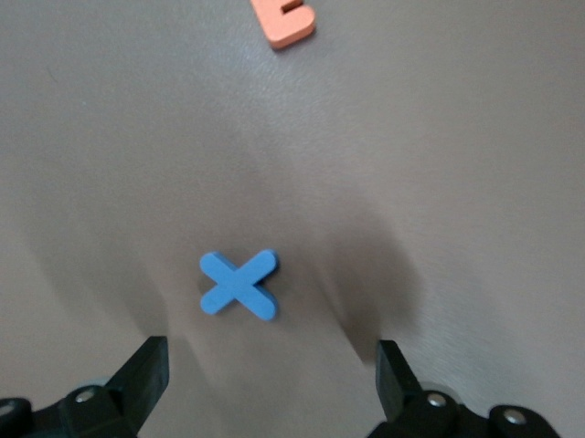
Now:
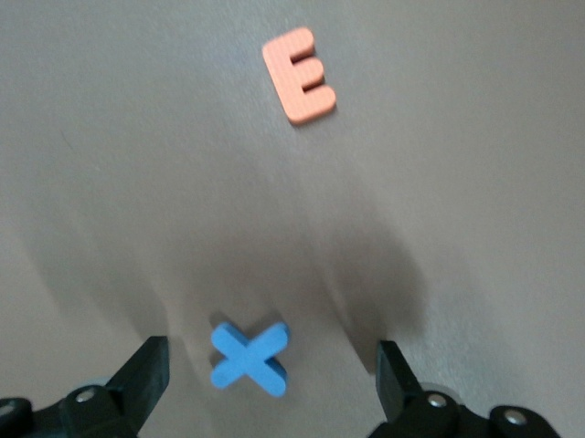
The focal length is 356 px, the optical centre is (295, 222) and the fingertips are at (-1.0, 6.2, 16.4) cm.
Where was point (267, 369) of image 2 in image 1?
[256, 293]
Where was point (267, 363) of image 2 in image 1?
[256, 287]
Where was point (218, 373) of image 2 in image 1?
[208, 299]
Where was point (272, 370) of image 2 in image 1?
[261, 294]
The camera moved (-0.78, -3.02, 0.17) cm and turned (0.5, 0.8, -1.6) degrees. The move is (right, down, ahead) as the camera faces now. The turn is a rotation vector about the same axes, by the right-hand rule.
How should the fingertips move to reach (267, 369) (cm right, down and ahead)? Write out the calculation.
Same point in image 1: (256, 293)
Lens distortion: small
With the camera's turn undone = (256, 293) rotated by (-0.5, -0.8, 1.6) degrees = (249, 295)
Parallax in y = 295 - 369 = -74 px
Pixels from centre = 295 - 222 = 73 px
Depth = (focal length * move down - pixels from centre * move ahead) / parallax = (356 * (-3.02) - 73 * 0.17) / (-74) = (-1075.12 - 12.41) / (-74) = -1087.53 / (-74) = 14.7 cm
Right of the camera = (x - centre x) * depth / focal length = (267 - 295) * 14.7 / 356 = -1.2 cm
Down from the camera = (y - centre y) * depth / focal length = (369 - 222) * 14.7 / 356 = 6.1 cm
From the fingertips = (right, down, depth) - fingertips = (-1.2, 6.1, 14.7) - (-1.0, 6.2, 16.4) = (-0.2, -0.1, -1.7) cm
Between the fingers? yes
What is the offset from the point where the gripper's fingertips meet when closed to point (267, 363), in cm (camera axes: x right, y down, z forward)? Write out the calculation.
Same point in image 1: (256, 287)
Lens distortion: small
With the camera's turn undone = (256, 287) rotated by (-0.5, -0.8, 1.6) degrees = (249, 289)
Parallax in y = 289 - 363 = -74 px
Pixels from centre = 289 - 222 = 67 px
Depth = (focal length * move down - pixels from centre * move ahead) / parallax = (356 * (-3.02) - 67 * 0.17) / (-74) = (-1075.12 - 11.39) / (-74) = -1086.51 / (-74) = 14.7 cm
Right of the camera = (x - centre x) * depth / focal length = (267 - 295) * 14.7 / 356 = -1.2 cm
Down from the camera = (y - centre y) * depth / focal length = (363 - 222) * 14.7 / 356 = 5.8 cm
From the fingertips = (right, down, depth) - fingertips = (-1.2, 5.8, 14.7) - (-1.0, 6.2, 16.4) = (-0.2, -0.4, -1.7) cm
Between the fingers? yes
